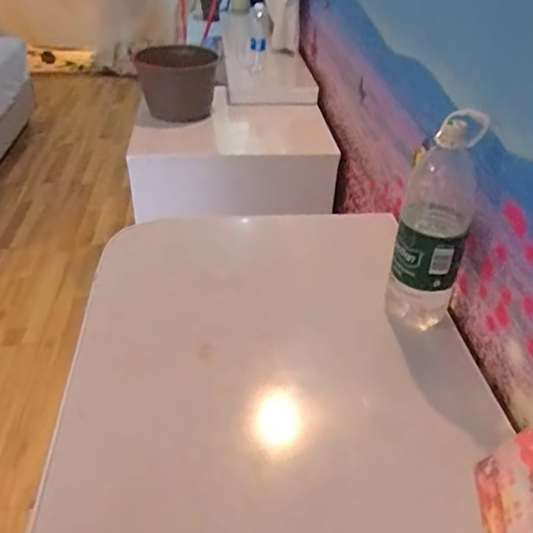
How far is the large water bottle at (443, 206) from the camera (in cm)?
73.2
